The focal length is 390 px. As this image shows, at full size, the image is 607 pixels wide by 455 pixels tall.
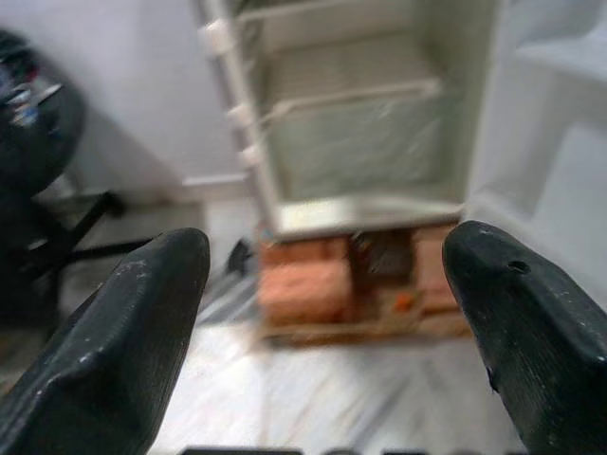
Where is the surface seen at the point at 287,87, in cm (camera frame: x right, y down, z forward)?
(-3.2, -27.0, 72.2)

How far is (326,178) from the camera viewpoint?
81.1 cm

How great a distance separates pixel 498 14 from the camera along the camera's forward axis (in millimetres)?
409

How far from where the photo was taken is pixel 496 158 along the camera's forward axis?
1.698 ft

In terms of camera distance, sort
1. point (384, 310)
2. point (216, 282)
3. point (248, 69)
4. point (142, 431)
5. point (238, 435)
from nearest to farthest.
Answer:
point (142, 431) → point (248, 69) → point (238, 435) → point (384, 310) → point (216, 282)

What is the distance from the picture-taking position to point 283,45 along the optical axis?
83.5 centimetres

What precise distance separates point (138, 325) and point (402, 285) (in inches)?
35.38

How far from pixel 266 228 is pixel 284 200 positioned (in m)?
0.080

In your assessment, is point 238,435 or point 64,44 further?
point 64,44

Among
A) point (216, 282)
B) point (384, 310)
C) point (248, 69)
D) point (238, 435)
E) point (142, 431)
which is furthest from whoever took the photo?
point (216, 282)

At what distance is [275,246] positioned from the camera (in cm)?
84.0

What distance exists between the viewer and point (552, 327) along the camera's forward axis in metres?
0.061

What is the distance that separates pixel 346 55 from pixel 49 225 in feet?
2.360

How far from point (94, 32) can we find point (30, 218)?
0.471m

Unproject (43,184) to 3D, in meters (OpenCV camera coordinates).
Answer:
(-0.548, -0.098, 0.801)

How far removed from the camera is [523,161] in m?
0.508

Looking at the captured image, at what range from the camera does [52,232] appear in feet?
2.680

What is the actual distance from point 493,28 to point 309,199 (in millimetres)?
489

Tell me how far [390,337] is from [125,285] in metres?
0.837

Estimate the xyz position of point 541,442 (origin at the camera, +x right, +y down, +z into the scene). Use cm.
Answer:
(4.1, 3.7, 6.6)

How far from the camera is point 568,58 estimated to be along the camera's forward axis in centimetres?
39.3

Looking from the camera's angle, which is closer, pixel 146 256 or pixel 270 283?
pixel 146 256

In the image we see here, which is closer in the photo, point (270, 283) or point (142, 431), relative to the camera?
point (142, 431)
